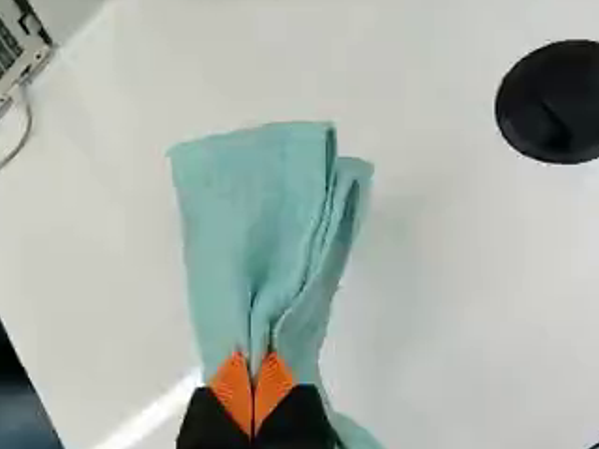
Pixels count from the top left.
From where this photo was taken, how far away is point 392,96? 38.5 cm
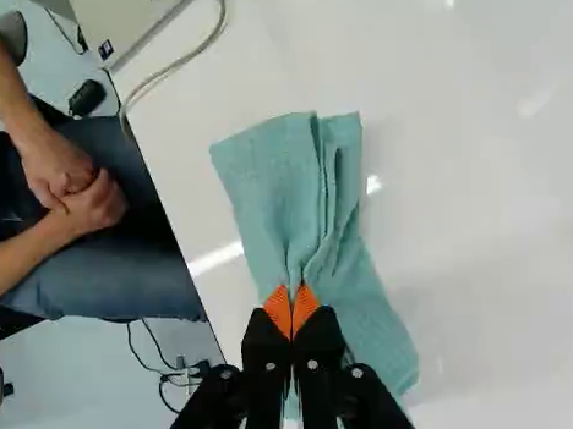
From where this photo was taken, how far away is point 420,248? 24.0 cm
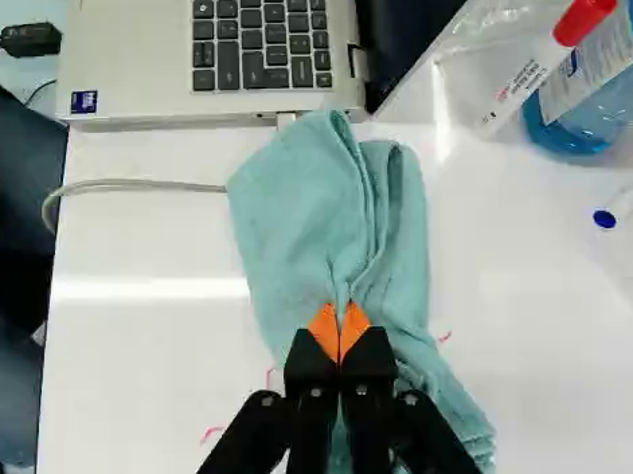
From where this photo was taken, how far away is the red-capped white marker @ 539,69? 18.7 cm
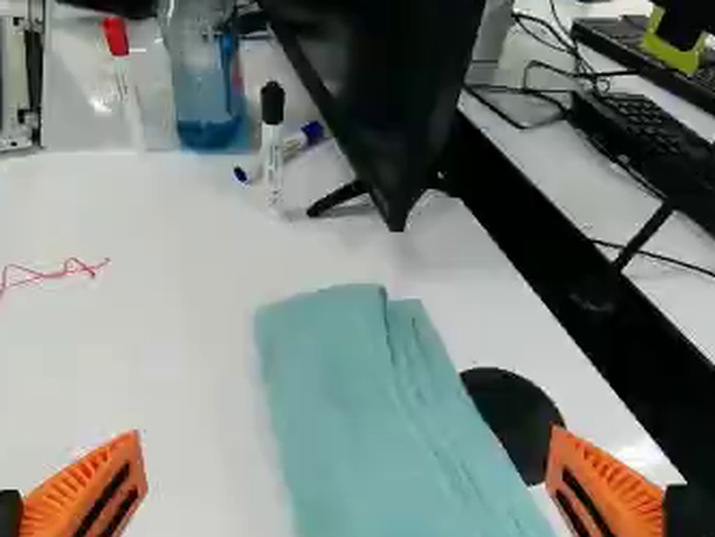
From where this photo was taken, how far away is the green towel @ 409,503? 26.9 cm
